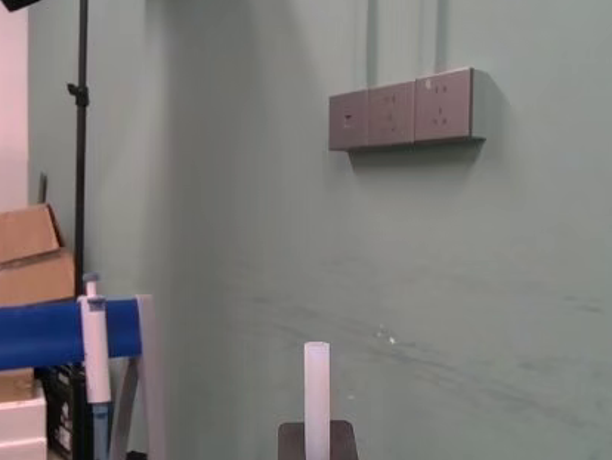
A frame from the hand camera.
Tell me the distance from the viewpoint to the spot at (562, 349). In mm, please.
approximately 681 mm
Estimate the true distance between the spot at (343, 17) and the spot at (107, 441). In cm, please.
approximately 71.9 cm
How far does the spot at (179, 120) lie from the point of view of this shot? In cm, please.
approximately 138.2 cm
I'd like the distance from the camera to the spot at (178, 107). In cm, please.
approximately 138.8 cm
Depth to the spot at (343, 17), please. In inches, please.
approximately 37.4 in
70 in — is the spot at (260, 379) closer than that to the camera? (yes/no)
yes
